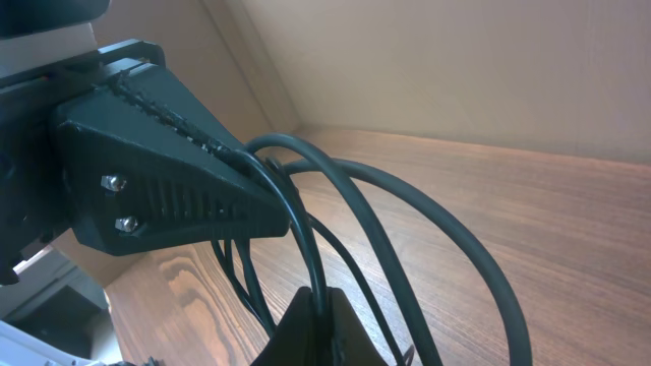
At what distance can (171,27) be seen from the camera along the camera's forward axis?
0.883 m

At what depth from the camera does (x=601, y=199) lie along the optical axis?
494 mm

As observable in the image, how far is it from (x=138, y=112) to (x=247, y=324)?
558 millimetres

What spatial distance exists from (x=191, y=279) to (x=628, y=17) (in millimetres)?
894

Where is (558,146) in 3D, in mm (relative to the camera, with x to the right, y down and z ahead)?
(437, -66, 603)

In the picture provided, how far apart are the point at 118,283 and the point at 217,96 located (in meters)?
0.592

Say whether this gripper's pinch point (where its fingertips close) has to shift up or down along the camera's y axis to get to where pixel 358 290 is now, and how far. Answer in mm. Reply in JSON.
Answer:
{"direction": "down", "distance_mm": 145}

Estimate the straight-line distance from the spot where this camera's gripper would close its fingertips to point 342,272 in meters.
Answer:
0.515

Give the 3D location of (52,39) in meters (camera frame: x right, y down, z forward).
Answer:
(-0.092, -0.049, 0.111)

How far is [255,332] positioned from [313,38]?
2.329 feet

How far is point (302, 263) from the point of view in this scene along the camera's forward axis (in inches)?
25.74

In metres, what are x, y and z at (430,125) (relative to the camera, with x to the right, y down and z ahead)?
(0.259, -0.136, 0.785)

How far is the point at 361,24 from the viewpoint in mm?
727

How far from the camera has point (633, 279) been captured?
40.0 cm

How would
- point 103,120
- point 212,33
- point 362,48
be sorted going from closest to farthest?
1. point 103,120
2. point 362,48
3. point 212,33

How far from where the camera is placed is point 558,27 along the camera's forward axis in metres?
0.485

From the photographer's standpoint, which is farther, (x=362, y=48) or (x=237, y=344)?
(x=362, y=48)

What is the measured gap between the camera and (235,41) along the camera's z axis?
0.993 m

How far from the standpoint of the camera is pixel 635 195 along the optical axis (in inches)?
18.81

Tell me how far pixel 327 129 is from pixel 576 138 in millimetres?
663

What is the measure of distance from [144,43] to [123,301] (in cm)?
85.3

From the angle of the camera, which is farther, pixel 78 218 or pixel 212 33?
pixel 212 33

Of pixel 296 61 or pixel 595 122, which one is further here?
pixel 296 61

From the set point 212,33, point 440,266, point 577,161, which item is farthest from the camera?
point 212,33

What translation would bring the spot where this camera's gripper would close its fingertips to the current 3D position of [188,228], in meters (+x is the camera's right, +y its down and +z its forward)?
(-0.051, -0.017, 0.032)

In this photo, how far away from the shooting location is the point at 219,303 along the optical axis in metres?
0.663

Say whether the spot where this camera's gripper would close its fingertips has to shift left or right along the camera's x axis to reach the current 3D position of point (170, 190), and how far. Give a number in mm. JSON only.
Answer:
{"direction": "left", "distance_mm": 55}
